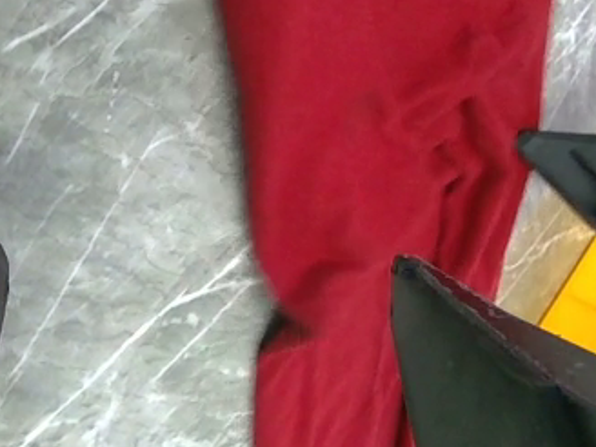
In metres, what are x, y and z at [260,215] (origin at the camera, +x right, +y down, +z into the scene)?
(-0.016, -0.004, 0.297)

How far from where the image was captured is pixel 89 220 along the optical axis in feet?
0.764

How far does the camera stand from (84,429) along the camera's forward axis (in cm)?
27.7

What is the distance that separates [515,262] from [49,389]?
43.8 centimetres

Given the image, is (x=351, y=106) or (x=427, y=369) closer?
(x=427, y=369)

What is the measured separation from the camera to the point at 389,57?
318 millimetres

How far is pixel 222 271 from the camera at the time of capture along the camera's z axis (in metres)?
0.302

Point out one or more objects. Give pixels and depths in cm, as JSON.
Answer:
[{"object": "yellow tray", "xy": [582, 297], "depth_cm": 73.2}, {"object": "t-shirt", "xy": [373, 15], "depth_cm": 29.6}]

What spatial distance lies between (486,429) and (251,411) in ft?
0.936

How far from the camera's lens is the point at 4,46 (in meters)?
0.182

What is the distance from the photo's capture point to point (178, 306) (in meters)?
0.289

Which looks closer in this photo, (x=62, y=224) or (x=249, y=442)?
(x=62, y=224)

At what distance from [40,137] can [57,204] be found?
0.025 metres

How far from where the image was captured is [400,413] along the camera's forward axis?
0.533 m

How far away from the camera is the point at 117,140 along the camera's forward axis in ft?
0.745

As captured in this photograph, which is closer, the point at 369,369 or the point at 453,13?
the point at 453,13

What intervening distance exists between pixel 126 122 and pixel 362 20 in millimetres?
116

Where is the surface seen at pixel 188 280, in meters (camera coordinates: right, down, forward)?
(-0.045, 0.023, 0.286)
